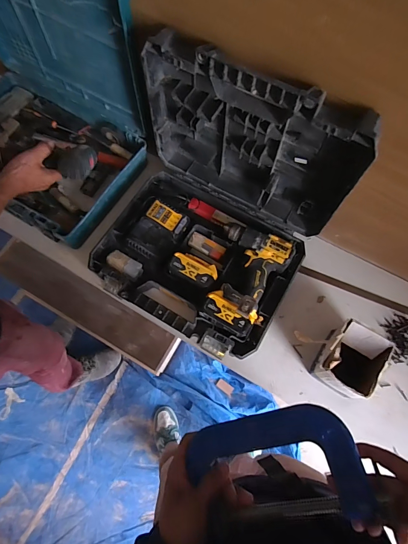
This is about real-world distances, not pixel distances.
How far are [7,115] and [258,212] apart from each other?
76.8cm

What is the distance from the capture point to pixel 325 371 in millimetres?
622

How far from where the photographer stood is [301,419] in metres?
0.355

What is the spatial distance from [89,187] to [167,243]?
29.0cm

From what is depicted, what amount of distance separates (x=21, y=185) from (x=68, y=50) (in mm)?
366

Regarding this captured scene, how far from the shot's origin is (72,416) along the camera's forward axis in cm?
138.1

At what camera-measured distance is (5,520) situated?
4.138 ft

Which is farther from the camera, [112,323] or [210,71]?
[112,323]

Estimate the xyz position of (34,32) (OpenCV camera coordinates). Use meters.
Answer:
(-0.405, -0.573, 0.760)

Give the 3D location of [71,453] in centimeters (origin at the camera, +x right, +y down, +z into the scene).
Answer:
(-55.7, 76.3, 133.5)

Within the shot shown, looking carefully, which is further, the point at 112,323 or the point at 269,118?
the point at 112,323

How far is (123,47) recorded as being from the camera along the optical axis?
24.28 inches

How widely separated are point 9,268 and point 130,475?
94.7 cm

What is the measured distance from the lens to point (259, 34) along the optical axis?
0.501m

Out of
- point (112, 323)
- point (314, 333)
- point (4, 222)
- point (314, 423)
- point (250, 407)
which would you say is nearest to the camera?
point (314, 423)

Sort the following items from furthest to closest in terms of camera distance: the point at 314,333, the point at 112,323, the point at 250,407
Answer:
the point at 250,407 → the point at 112,323 → the point at 314,333

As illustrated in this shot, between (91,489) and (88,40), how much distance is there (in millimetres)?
1530

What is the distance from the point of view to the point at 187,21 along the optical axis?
0.546 meters

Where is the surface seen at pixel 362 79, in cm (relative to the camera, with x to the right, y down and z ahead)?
(23.9, -29.0, 47.9)

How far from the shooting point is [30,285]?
114.5 centimetres

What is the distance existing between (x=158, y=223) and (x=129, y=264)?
120mm

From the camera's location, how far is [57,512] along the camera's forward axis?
1.269 metres
